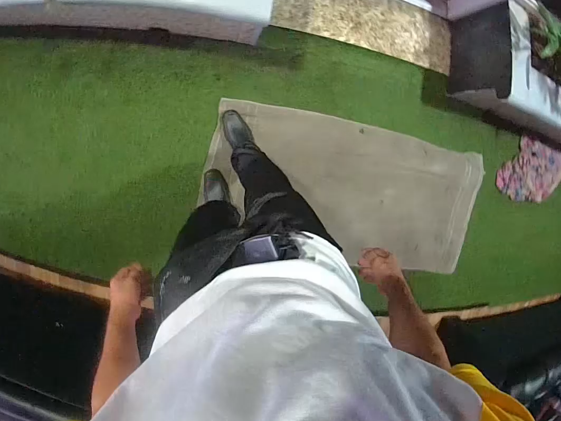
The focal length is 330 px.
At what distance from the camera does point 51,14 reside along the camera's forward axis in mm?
775

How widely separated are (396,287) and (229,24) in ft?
3.122

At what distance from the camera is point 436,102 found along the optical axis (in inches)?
55.18

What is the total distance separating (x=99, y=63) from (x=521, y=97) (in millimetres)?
1742

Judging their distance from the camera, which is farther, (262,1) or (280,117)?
(280,117)

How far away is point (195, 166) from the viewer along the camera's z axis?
1.275 metres

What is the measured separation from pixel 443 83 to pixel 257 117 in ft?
3.150

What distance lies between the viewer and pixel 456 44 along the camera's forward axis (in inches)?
51.11

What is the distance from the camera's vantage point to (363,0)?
46.75 inches

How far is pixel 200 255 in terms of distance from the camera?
50.9cm

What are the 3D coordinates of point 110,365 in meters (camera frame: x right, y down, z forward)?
(-0.247, 0.251, 0.412)

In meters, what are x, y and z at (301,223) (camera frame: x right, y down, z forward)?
(0.037, 0.022, 0.569)

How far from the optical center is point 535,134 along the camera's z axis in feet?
5.012

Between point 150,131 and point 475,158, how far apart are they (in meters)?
1.610

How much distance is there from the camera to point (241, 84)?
3.981 feet

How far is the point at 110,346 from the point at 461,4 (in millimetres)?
1807

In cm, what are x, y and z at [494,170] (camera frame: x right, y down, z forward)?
(124.8, -17.0, 158.0)

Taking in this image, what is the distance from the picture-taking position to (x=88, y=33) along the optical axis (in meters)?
1.031

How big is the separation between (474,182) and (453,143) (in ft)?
0.856
